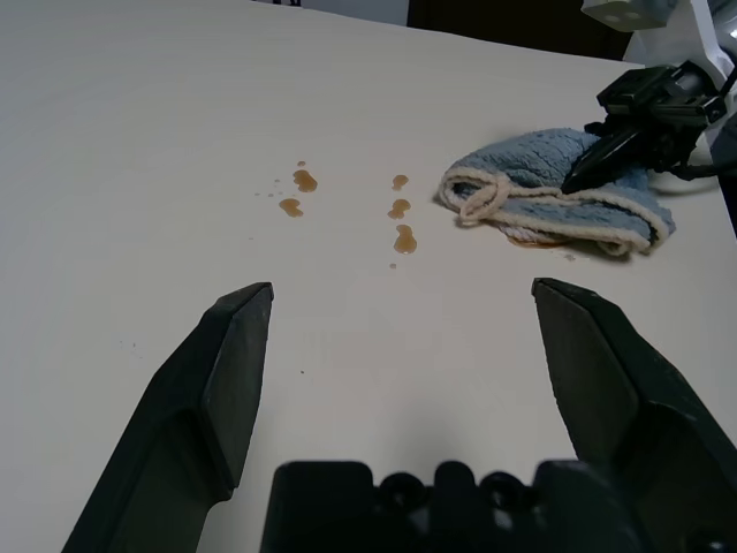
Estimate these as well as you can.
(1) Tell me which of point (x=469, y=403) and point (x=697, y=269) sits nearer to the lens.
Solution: point (x=469, y=403)
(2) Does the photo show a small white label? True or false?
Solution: false
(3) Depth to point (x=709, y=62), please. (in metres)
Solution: 0.305m
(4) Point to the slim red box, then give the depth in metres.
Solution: I don't see a slim red box.
